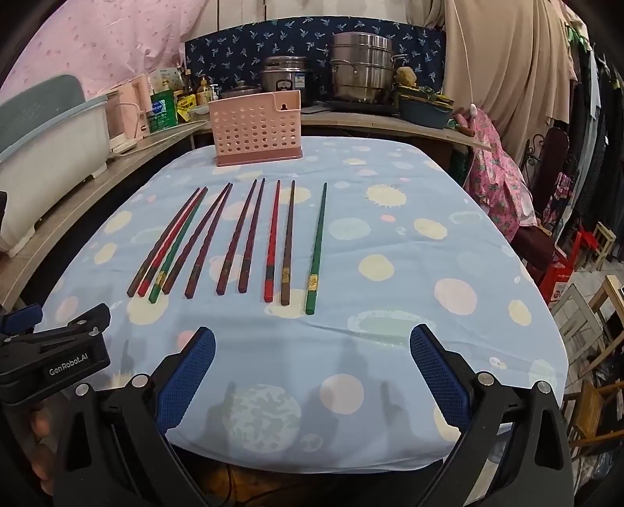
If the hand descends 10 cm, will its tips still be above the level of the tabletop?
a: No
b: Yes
a: No
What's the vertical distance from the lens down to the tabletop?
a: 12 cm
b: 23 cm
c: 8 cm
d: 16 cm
d: 16 cm
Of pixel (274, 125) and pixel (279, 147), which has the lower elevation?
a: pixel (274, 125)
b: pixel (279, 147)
b: pixel (279, 147)
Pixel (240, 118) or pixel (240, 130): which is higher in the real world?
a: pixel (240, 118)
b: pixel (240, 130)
a: pixel (240, 118)
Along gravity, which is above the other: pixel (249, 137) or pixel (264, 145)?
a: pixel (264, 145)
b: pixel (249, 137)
b: pixel (249, 137)
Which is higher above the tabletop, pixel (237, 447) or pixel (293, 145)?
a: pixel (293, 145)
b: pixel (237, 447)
a: pixel (293, 145)
